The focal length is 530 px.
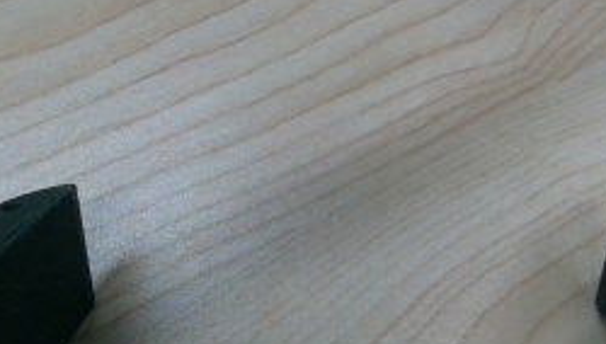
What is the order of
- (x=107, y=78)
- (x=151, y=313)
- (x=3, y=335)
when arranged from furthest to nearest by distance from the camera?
1. (x=107, y=78)
2. (x=151, y=313)
3. (x=3, y=335)

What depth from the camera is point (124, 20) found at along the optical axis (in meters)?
0.125

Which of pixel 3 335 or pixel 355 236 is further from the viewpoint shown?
pixel 355 236

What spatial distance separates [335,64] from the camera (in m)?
0.119

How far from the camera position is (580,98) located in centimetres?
11.4

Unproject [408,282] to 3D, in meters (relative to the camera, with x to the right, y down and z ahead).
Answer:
(0.020, 0.021, 0.097)

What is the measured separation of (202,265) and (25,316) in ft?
0.117

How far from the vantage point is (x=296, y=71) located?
0.386 feet

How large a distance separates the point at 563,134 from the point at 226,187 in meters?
0.071

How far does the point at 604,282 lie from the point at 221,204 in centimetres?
7.1

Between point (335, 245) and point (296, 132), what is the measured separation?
0.085 ft

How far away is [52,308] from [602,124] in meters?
0.110

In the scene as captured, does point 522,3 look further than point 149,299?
Yes

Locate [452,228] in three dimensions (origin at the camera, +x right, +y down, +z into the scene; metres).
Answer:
(0.029, 0.011, 0.101)

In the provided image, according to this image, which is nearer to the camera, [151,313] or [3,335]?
[3,335]

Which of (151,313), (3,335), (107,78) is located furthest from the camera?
(107,78)

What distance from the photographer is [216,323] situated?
0.094 metres

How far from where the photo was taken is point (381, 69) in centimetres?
11.8

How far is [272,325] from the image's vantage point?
0.306 feet

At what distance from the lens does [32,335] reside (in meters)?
0.068

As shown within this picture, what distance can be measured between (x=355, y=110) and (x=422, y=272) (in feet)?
0.122

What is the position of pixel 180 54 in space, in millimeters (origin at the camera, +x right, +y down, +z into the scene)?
(-28, -26, 120)

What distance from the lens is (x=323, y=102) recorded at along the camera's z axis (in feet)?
0.374
